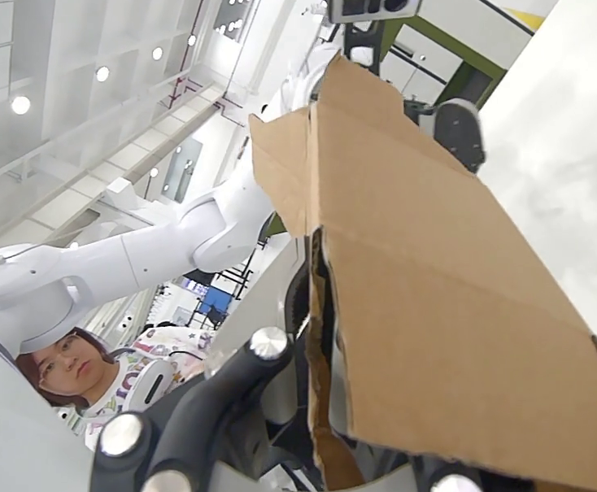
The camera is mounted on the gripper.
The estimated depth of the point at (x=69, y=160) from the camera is 500.1 cm.
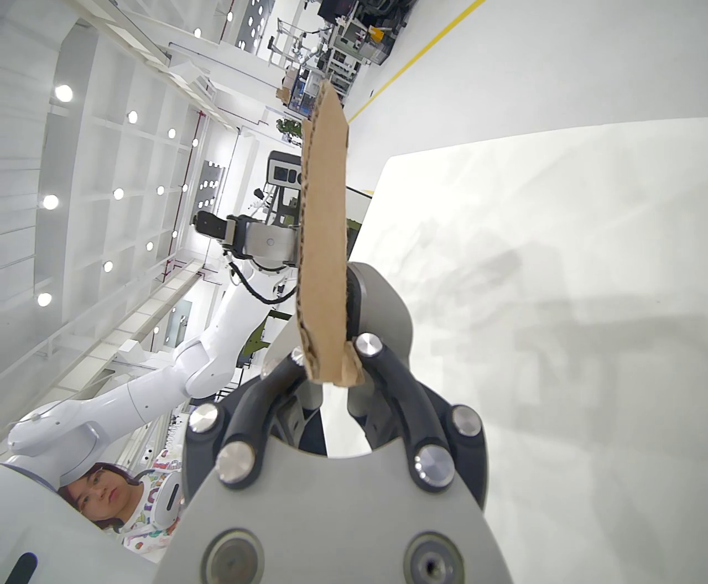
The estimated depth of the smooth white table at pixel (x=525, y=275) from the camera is 22.7 cm.
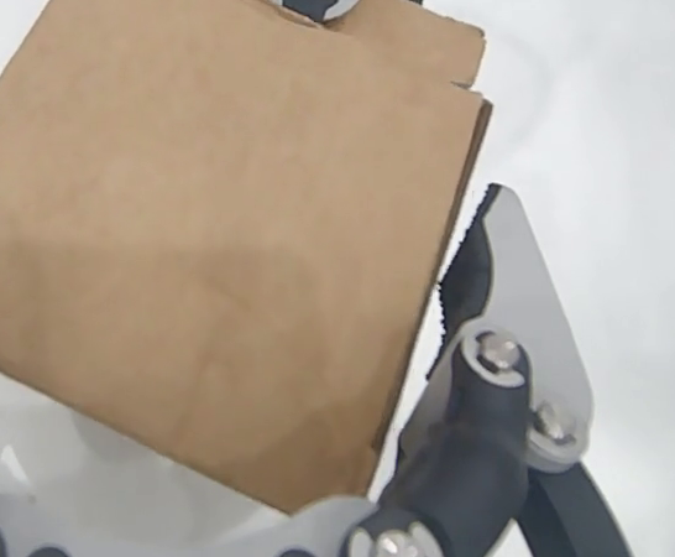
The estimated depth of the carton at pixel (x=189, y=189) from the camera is 10.0 cm.
